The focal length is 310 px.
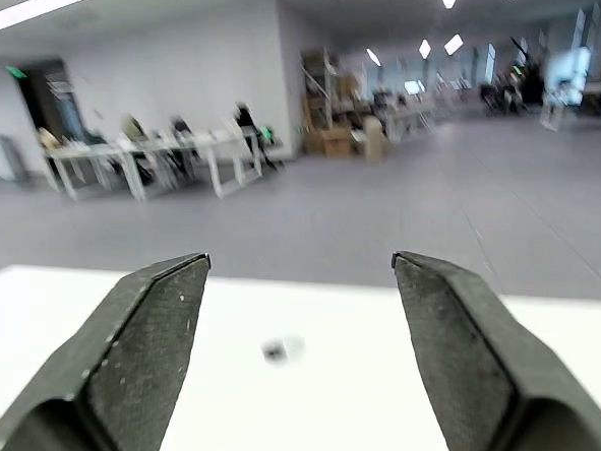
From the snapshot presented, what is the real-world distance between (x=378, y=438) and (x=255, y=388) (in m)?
0.138

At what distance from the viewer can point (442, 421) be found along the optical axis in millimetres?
70

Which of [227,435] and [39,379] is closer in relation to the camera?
[39,379]

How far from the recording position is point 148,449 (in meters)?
0.062

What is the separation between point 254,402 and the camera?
0.319 m

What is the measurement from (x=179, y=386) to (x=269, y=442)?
0.843 ft

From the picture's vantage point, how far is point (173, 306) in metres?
0.078

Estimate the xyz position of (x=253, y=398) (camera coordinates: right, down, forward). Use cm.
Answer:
(-5.0, 18.6, 32.3)

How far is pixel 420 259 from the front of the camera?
86mm

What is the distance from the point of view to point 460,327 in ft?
0.207

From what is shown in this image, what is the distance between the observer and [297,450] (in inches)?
10.57

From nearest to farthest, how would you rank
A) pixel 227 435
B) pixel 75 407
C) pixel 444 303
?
pixel 75 407, pixel 444 303, pixel 227 435

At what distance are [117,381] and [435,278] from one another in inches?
2.79

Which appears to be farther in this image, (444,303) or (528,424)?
(444,303)

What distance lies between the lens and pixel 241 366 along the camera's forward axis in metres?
0.367

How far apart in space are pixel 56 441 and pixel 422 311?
8.0cm

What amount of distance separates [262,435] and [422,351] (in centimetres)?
27.3

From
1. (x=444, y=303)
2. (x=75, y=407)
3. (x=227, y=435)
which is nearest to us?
(x=75, y=407)

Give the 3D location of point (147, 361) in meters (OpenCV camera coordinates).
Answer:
(-0.033, 0.029, 0.065)

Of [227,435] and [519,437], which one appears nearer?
[519,437]

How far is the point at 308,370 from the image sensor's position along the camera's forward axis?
349mm

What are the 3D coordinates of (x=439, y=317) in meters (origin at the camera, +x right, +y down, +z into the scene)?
(0.033, 0.022, 0.072)

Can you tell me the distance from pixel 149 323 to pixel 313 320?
38.0cm
